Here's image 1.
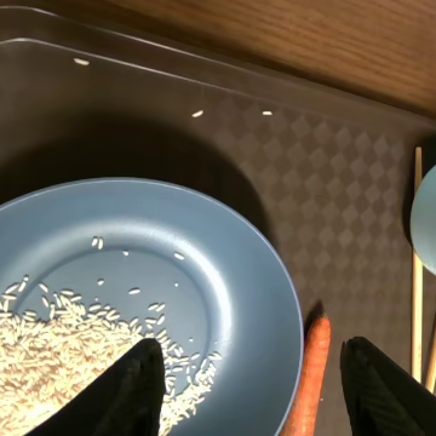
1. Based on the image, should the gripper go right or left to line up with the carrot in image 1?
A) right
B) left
A)
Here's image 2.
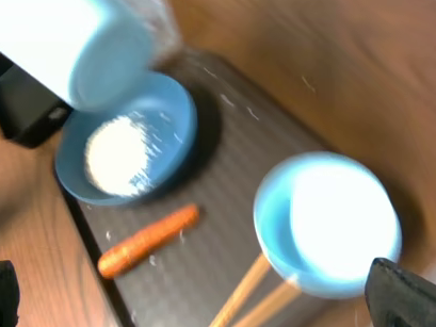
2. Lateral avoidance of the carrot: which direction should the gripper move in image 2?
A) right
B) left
A)
